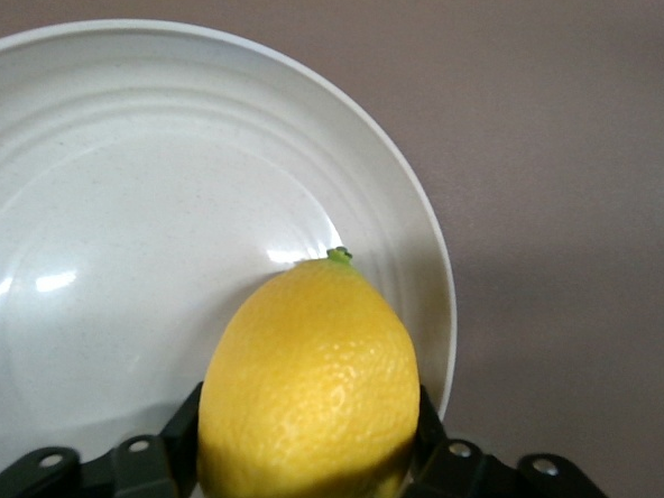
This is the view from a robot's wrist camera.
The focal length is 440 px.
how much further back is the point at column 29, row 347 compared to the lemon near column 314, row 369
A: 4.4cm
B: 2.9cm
B: 2.9cm
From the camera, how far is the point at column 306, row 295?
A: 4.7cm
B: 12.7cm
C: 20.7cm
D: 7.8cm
B: 12.7cm
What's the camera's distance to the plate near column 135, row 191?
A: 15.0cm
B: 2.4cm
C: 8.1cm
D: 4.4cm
A: 15.0cm
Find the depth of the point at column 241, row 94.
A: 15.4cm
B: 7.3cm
A: 15.4cm
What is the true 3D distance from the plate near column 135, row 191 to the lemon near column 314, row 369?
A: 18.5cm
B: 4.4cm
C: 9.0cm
C: 9.0cm
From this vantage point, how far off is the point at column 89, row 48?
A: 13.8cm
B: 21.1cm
A: 13.8cm
